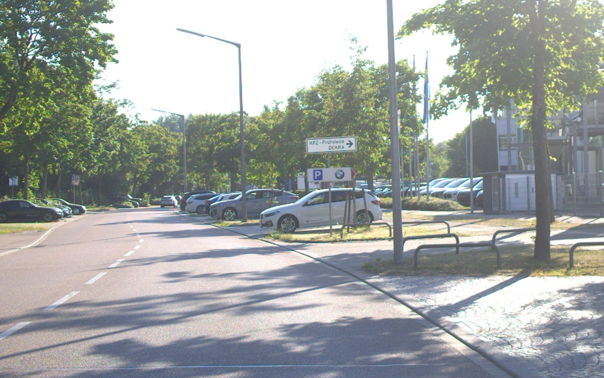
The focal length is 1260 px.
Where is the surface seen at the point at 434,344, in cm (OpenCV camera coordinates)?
(128, 150, 1216)

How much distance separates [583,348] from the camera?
37.3 feet

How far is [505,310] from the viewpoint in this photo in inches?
593

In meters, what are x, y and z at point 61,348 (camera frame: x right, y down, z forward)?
(-2.31, 1.51, 12.05)

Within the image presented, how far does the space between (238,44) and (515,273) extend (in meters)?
37.9

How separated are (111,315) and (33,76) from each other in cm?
4157

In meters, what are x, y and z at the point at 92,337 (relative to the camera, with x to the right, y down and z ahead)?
(-2.17, 1.52, 13.01)

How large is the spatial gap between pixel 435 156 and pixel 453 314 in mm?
60777

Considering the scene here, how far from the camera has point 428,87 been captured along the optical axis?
61696 mm

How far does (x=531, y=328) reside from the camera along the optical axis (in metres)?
13.1

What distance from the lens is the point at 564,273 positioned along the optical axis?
64.5ft

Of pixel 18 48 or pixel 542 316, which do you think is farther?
pixel 18 48

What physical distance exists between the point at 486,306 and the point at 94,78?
45.2 metres

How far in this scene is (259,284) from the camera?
20.0m

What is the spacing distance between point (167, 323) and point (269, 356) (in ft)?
9.99

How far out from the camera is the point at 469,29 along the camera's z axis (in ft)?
69.7

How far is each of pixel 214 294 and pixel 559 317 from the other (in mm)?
5917

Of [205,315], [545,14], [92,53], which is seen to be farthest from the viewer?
[92,53]

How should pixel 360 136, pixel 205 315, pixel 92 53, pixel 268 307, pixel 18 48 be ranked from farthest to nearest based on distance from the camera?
pixel 18 48
pixel 92 53
pixel 360 136
pixel 268 307
pixel 205 315

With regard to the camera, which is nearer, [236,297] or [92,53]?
[236,297]

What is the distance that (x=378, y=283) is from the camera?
20221 millimetres

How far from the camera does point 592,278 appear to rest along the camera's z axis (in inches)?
743

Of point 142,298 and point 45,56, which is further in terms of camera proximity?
point 45,56
